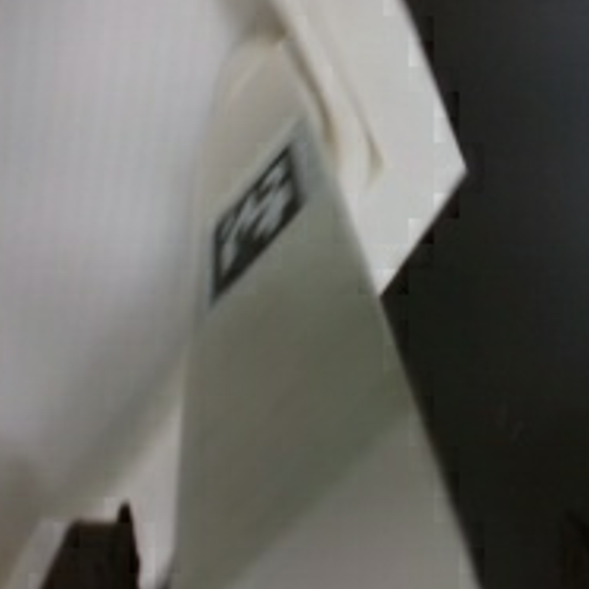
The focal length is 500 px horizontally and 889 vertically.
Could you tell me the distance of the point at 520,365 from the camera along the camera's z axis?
0.224 meters

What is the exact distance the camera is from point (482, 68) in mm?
187

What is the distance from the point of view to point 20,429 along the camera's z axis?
0.628ft

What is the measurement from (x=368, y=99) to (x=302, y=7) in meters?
0.026

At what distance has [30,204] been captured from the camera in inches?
6.75

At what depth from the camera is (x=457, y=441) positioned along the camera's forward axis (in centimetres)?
23.0

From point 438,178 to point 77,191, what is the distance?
0.121 metres

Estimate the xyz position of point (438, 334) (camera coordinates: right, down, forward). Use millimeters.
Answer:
(62, 10, 213)

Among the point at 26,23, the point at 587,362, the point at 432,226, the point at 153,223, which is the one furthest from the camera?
the point at 587,362

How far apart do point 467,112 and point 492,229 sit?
3.2 centimetres

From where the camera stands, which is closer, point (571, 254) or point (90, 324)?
point (90, 324)

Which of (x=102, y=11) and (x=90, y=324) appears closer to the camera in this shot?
(x=102, y=11)

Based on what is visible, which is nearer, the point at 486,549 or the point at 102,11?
the point at 102,11

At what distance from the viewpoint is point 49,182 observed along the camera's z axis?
17.0cm

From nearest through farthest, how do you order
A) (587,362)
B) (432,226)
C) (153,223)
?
(153,223)
(432,226)
(587,362)

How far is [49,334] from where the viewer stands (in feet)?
0.603

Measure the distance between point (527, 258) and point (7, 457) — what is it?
0.697 ft

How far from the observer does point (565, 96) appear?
0.195m

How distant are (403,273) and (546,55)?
0.071 meters

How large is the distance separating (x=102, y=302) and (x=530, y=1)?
169 millimetres

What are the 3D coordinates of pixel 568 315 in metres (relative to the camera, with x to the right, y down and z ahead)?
(0.123, 0.005, 0.221)

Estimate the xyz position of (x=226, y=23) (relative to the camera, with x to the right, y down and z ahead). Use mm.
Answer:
(-22, -50, 165)

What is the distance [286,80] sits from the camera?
0.450ft
